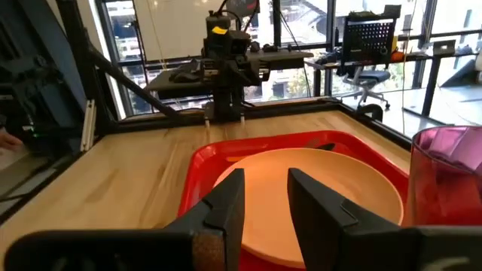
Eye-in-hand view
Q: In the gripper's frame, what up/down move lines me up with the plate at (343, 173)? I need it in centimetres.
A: down 14.5 cm
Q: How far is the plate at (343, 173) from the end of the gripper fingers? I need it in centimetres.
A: approx. 33.5 cm
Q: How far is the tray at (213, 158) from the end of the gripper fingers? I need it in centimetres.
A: approx. 42.4 cm
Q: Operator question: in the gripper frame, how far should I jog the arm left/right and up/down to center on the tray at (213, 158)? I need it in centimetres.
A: left 7.9 cm, down 17.4 cm
